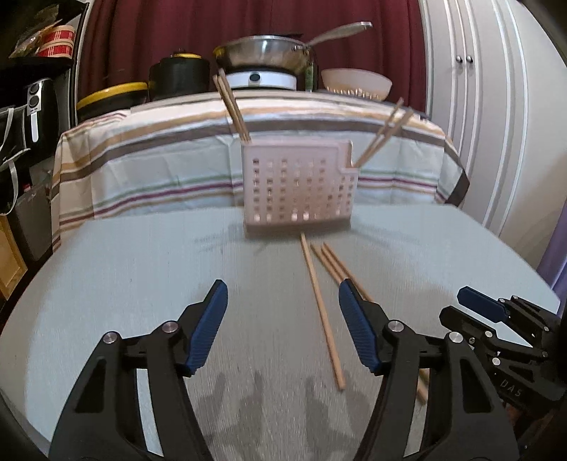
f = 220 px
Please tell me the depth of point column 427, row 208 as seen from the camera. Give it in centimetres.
about 46.6 cm
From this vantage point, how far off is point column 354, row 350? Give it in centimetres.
about 16.9 cm
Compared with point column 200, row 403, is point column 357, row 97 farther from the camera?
yes
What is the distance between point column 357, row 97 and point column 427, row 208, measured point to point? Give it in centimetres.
about 36.0 cm
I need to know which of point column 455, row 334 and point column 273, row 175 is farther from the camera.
point column 273, row 175
